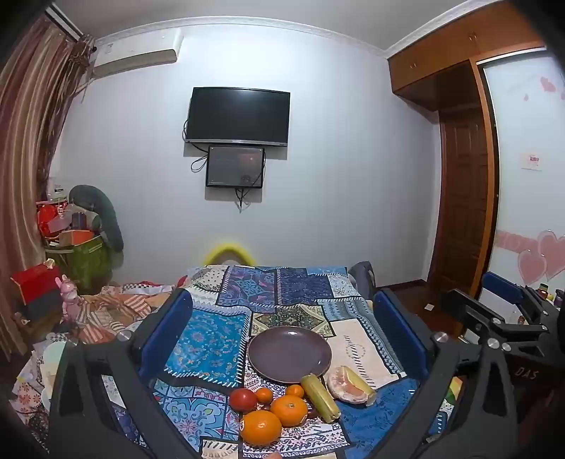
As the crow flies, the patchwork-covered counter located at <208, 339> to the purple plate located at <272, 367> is 17 cm.
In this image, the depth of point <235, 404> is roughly 27 cm.
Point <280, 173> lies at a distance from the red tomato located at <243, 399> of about 144 cm.
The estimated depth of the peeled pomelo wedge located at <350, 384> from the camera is 33 cm.
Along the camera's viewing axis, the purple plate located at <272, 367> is 40 cm out.
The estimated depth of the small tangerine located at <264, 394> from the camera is 31 cm.
